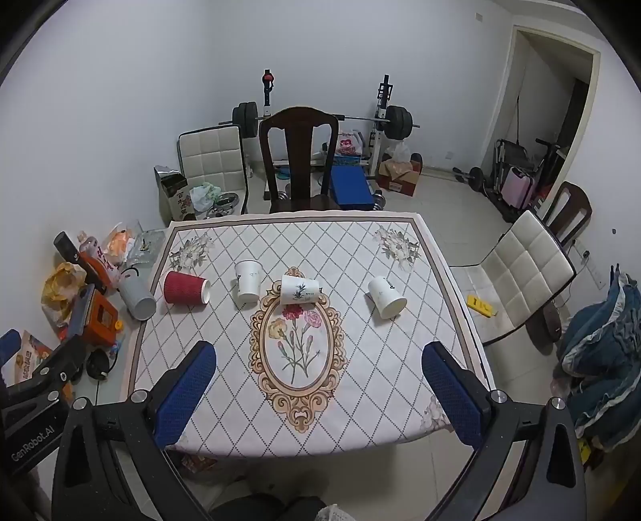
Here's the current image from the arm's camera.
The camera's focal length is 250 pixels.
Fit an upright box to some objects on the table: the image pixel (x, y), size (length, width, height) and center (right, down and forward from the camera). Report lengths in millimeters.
- red paper cup: [180, 288]; [105, 64, 81]; [-327, 73, 545] mm
- white paper cup: [389, 302]; [96, 62, 67]; [146, 91, 566] mm
- white paper cup: [293, 289]; [85, 52, 67]; [-46, 79, 565] mm
- white paper cup: [248, 272]; [83, 60, 66]; [-170, 56, 579] mm

